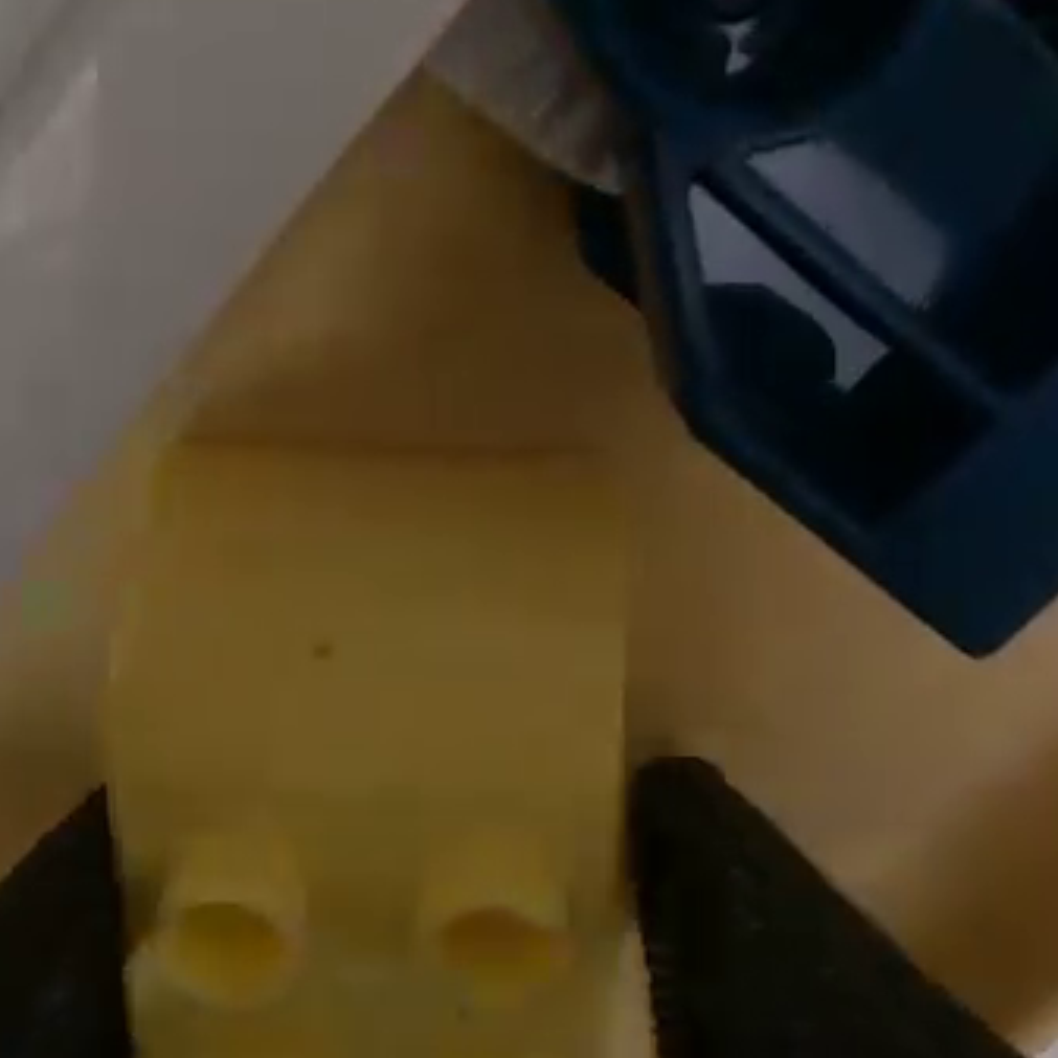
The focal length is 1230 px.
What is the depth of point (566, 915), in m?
0.07
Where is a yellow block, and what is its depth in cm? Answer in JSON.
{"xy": [365, 648], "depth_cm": 7.5}
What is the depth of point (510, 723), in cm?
7.3
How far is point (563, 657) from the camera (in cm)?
7.4
